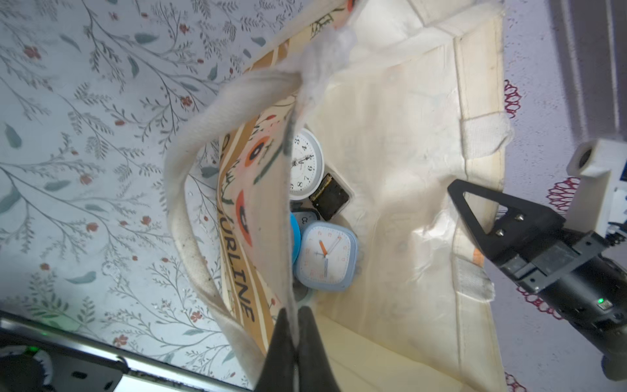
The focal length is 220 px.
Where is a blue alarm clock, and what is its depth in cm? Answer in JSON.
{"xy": [327, 257], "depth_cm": 31.6}
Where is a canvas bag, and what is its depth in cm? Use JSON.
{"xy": [445, 46], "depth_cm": 21.0}
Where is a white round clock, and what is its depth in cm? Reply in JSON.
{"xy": [312, 176], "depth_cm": 34.3}
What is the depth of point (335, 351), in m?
0.28
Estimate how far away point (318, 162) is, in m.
0.34
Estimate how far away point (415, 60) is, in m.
0.23
